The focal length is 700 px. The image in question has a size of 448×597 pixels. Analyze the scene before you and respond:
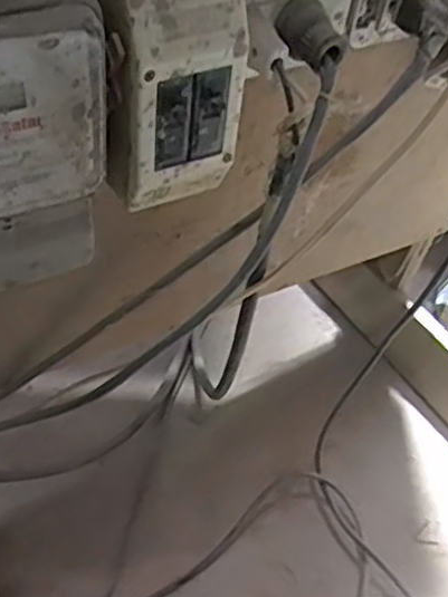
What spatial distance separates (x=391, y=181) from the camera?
2.267 feet

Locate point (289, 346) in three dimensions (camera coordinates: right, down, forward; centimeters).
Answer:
(9.1, 6.7, 97.2)

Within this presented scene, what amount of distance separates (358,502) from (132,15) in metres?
0.612

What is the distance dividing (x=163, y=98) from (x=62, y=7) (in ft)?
0.236

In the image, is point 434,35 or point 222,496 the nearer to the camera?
point 434,35

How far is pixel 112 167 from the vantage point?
0.433 metres

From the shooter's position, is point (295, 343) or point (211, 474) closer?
point (211, 474)

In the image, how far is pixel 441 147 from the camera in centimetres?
69.8

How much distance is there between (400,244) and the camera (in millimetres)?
811

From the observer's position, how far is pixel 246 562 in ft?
2.481

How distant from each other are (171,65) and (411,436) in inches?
24.90

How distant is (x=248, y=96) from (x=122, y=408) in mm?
434

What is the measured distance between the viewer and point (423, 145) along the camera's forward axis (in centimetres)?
67.8

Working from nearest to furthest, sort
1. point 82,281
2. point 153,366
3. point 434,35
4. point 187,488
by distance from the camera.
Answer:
point 434,35, point 82,281, point 187,488, point 153,366

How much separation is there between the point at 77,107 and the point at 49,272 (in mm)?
147

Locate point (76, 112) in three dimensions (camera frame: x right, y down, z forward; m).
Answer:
(-0.078, -0.098, 0.377)

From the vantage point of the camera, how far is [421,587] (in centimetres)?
74.1

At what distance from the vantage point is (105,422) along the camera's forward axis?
0.820 meters

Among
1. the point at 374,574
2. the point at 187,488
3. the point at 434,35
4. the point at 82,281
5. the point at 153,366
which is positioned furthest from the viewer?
the point at 153,366

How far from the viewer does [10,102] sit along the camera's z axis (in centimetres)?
36.3

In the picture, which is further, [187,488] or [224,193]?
[187,488]

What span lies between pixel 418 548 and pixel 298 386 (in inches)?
9.95

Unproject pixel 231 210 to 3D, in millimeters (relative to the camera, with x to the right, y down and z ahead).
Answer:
(6, -74, 600)
